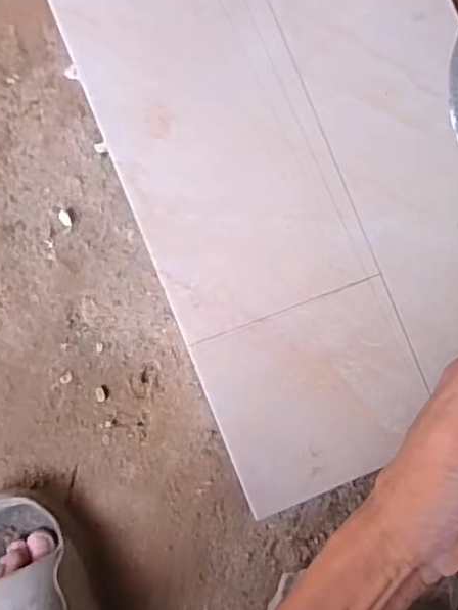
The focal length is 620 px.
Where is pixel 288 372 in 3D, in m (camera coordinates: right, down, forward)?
(0.049, 0.056, 0.502)

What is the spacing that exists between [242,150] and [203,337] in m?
0.161

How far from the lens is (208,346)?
505 mm

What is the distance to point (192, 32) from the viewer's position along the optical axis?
0.566m

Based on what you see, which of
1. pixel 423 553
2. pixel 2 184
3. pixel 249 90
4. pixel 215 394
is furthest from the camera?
pixel 2 184

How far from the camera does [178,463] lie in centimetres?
58.3

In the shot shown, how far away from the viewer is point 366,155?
532 millimetres

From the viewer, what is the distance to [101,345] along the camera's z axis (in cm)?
60.7

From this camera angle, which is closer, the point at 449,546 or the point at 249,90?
the point at 449,546

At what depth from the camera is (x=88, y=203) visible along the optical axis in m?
0.636

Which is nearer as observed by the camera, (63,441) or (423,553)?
(423,553)

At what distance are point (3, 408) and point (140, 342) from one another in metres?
0.134

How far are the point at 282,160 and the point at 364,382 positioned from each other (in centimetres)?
19.8

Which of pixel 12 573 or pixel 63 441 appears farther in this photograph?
pixel 63 441

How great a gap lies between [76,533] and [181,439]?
0.409 feet

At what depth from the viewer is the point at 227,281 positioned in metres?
0.520

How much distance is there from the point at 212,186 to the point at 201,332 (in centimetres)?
12.3

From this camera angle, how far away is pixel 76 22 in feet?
1.850

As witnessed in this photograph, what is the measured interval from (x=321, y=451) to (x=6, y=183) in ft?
1.295

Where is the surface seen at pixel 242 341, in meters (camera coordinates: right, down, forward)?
(0.012, 0.031, 0.508)

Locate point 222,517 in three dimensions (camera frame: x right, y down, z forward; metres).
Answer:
(-0.006, 0.200, 0.571)

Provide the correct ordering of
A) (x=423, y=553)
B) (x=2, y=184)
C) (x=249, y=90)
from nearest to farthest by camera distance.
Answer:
(x=423, y=553) < (x=249, y=90) < (x=2, y=184)

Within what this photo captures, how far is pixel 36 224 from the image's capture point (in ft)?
2.079
